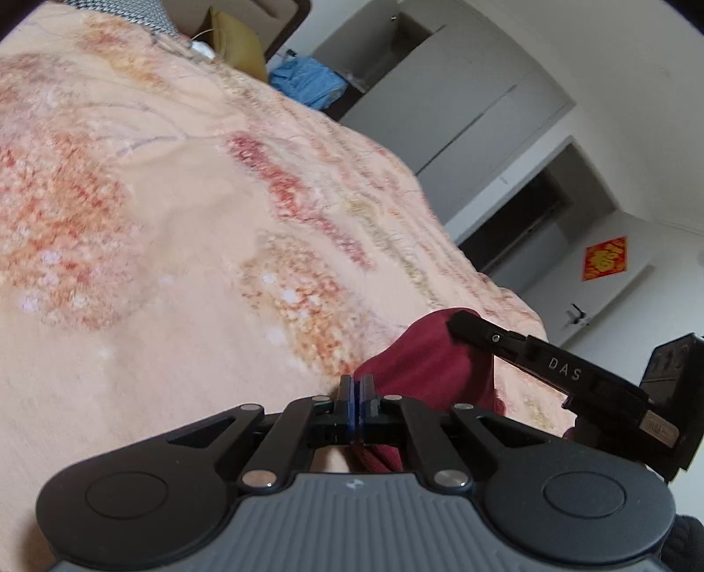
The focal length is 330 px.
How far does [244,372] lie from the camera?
0.135m

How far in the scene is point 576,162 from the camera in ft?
7.972

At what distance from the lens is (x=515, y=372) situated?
2.061 ft

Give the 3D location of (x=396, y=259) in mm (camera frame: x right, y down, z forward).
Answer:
(57, -65, 471)

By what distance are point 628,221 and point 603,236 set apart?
29.2 cm

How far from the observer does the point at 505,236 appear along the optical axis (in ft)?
13.415

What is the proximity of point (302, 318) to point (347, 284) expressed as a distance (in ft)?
0.312

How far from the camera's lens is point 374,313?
0.966 feet

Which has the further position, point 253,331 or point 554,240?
point 554,240

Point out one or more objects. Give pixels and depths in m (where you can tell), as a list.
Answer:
- dark red garment (422,365)
- floral peach bedspread (198,220): 0.187 m

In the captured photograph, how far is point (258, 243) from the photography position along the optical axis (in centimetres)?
22.0

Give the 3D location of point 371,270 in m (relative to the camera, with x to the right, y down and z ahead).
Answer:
(0.015, -0.038, 0.362)

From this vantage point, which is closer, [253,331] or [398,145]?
[253,331]

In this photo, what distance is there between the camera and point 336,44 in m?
2.119

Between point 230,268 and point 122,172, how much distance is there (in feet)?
0.330

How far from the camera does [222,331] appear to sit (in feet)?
0.467

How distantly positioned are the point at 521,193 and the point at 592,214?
3.355 feet

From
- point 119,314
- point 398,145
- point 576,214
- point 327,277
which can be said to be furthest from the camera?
point 576,214
